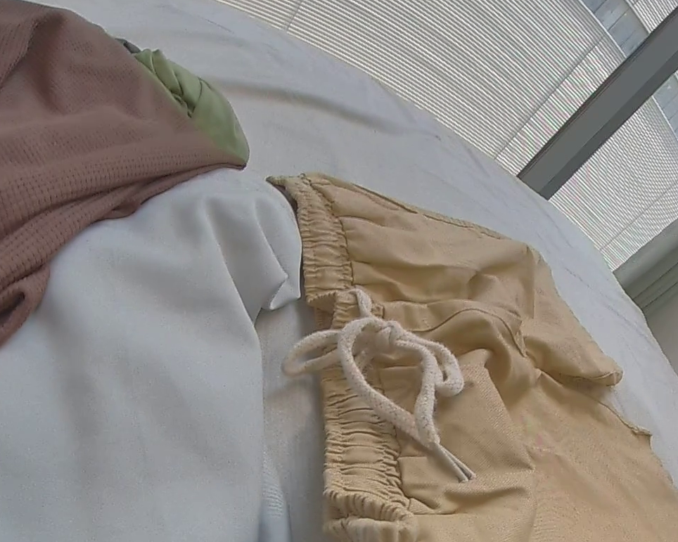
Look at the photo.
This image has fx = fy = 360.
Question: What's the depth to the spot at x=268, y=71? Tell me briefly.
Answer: The spot at x=268, y=71 sits 20 inches from the camera.

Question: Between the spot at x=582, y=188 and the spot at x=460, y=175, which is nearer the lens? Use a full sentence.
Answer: Looking at the spot at x=460, y=175 and the spot at x=582, y=188, the camera sits closer to the spot at x=460, y=175.

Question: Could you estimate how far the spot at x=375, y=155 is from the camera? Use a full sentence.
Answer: Seen from the camera, the spot at x=375, y=155 lies at a depth of 18 inches.

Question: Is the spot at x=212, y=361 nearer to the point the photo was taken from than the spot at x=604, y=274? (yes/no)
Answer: yes

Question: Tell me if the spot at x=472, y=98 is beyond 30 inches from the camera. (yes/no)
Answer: yes

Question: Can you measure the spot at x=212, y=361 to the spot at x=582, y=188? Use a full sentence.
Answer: From the spot at x=212, y=361 to the spot at x=582, y=188 it is 66 inches.

